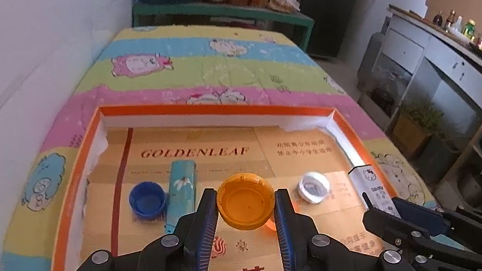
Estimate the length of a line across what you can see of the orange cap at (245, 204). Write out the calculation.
Real size: about 3.1 cm
Edges: (245, 172), (245, 230)
Size in the image = 230 - 172 = 58 px
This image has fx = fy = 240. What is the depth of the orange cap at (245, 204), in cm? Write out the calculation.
Distance from the camera = focal length * real size / size in the image = 240 * 3.1 / 58 = 12.8 cm
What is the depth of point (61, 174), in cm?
18.2
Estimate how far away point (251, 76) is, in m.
0.419
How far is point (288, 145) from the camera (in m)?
0.282
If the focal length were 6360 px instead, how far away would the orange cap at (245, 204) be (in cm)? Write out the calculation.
Distance from the camera = focal length * real size / size in the image = 6360 * 3.1 / 58 = 339.9 cm
